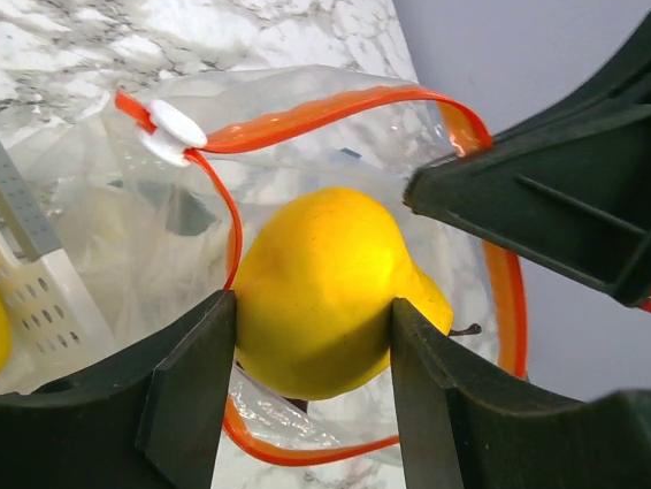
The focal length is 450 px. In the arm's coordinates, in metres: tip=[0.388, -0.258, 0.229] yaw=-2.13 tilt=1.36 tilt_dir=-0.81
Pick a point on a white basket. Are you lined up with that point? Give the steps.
White basket: at (63, 334)
Spot straight below the gripper: (309, 309)
Gap right in the picture ≈ -0.028 m
Gap up in the picture ≈ 0.007 m (measured parallel to the ground, though from here the point appears below the landing spot)
Picture right, in the arm's axes = (cos(yaw), sin(yaw)) = (cos(-2.13), sin(-2.13)) = (-0.531, -0.848)
Picture up, in the arm's axes = (-sin(yaw), cos(yaw)) = (0.848, -0.531)
Move = gap right × picture right + gap up × picture up = -0.028 × (-0.531, -0.848) + 0.007 × (0.848, -0.531) = (0.021, 0.020) m
Target = tip + move = (0.388, -0.258) + (0.021, 0.020) = (0.409, -0.238) m
Length of the move = √(0.021² + 0.020²) = 0.029 m
Lined up (within 0.02 m)? 0.029 ≥ 0.02, so no
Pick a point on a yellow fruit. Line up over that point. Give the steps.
Yellow fruit: at (323, 270)
Spot straight below the gripper: (309, 309)
Gap right in the picture ≈ -0.012 m (measured parallel to the ground, though from here the point appears right of the landing spot)
Gap up in the picture ≈ 0.006 m
Picture right, in the arm's axes = (cos(yaw), sin(yaw)) = (cos(-2.13), sin(-2.13)) = (-0.531, -0.848)
Picture up, in the arm's axes = (-sin(yaw), cos(yaw)) = (0.848, -0.531)
Move = gap right × picture right + gap up × picture up = -0.012 × (-0.531, -0.848) + 0.006 × (0.848, -0.531) = (0.011, 0.007) m
Target = tip + move = (0.388, -0.258) + (0.011, 0.007) = (0.399, -0.251) m
Length of the move = √(0.011² + 0.007²) = 0.013 m
Lined up already (within 0.02 m)? 0.013 < 0.02, so yes
